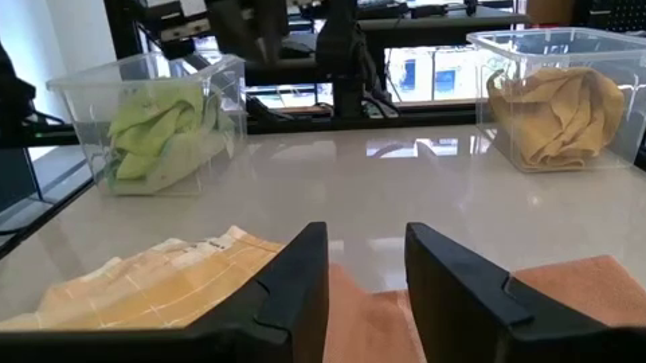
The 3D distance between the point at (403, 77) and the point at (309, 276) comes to one hundred fourteen centimetres.
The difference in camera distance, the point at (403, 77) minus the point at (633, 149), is sixty-three centimetres.
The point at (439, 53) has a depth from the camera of one hundred thirteen centimetres.
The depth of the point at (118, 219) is fifty centimetres.
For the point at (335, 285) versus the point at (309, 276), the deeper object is the point at (335, 285).
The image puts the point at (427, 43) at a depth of one hundred eight centimetres.
